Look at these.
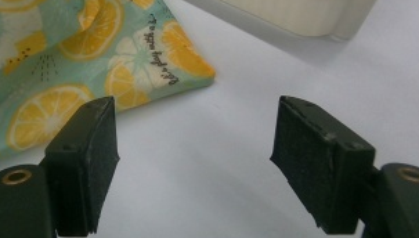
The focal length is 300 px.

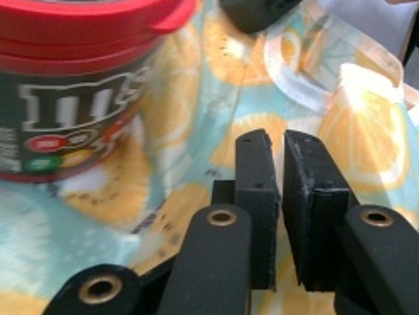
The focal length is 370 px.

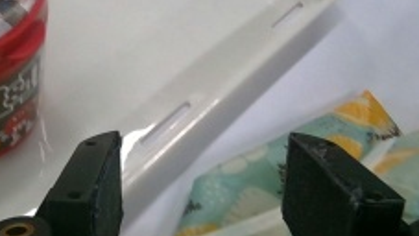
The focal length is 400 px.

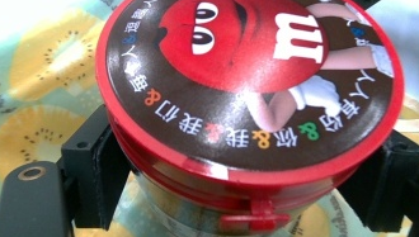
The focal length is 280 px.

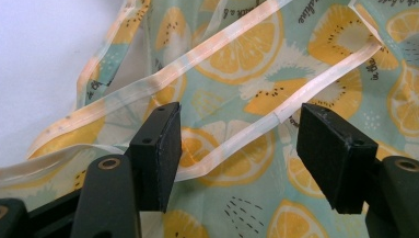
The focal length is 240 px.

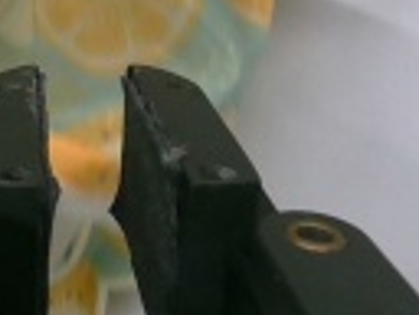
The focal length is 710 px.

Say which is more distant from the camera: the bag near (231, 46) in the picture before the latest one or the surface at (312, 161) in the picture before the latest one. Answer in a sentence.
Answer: Of the bag near (231, 46) in the picture before the latest one and the surface at (312, 161) in the picture before the latest one, the one farther from the camera is the bag near (231, 46) in the picture before the latest one.
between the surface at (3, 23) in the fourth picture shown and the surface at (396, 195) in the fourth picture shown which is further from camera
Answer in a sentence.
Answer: Between the surface at (3, 23) in the fourth picture shown and the surface at (396, 195) in the fourth picture shown, the more distant from the lens is the surface at (3, 23) in the fourth picture shown.
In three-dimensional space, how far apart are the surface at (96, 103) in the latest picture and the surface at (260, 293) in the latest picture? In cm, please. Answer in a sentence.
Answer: distance from the surface at (96, 103) in the latest picture to the surface at (260, 293) in the latest picture is roughly 12.0 cm
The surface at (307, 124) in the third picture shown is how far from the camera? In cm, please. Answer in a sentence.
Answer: From where the picture was taken, the surface at (307, 124) in the third picture shown is about 21.3 cm away.
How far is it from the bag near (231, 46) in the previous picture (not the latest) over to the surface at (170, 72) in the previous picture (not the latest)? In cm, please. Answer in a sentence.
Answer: The distance separating the bag near (231, 46) in the previous picture (not the latest) and the surface at (170, 72) in the previous picture (not the latest) is roughly 4.1 cm.
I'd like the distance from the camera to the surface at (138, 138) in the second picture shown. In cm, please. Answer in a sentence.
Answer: From the lens, the surface at (138, 138) in the second picture shown is about 13.3 cm away.
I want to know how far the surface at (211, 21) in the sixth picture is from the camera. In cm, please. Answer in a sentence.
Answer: The camera's distance to the surface at (211, 21) in the sixth picture comes out to 19.3 cm.
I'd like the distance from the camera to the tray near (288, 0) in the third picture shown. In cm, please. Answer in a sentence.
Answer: Looking through the camera, the tray near (288, 0) in the third picture shown is about 27.1 cm away.
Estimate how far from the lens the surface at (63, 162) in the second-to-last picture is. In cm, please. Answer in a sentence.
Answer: The surface at (63, 162) in the second-to-last picture is at a depth of 10.4 cm.
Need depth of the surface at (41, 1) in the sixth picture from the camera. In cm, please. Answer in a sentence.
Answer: Relative to the camera, the surface at (41, 1) in the sixth picture sits at a depth of 18.4 cm.
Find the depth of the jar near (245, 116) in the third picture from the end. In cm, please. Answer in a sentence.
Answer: The distance from the camera to the jar near (245, 116) in the third picture from the end is 5.9 cm.
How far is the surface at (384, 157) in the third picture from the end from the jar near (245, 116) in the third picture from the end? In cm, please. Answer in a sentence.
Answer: Going straight from the surface at (384, 157) in the third picture from the end to the jar near (245, 116) in the third picture from the end covers 4.2 cm.
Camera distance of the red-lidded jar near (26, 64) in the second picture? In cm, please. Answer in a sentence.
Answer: Along the camera's viewing axis, the red-lidded jar near (26, 64) in the second picture is 6.6 cm out.
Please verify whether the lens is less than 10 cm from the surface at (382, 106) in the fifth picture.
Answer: No.
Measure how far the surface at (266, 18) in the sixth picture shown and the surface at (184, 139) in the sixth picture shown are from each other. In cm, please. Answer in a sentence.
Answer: Taking depth into account, the surface at (266, 18) in the sixth picture shown and the surface at (184, 139) in the sixth picture shown are 12.4 cm apart.
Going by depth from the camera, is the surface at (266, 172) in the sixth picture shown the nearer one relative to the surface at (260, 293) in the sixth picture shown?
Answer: No.
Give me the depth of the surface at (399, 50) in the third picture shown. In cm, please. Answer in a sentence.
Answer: As far as I can tell, the surface at (399, 50) in the third picture shown is 28.9 cm from the camera.
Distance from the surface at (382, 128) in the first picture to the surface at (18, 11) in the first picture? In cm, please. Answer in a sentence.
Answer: The distance separating the surface at (18, 11) in the first picture and the surface at (382, 128) in the first picture is roughly 19.3 cm.
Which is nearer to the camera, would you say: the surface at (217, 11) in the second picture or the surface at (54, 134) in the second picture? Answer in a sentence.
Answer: Comparing how far the surface at (217, 11) in the second picture and the surface at (54, 134) in the second picture are from the camera, the nearer is the surface at (54, 134) in the second picture.
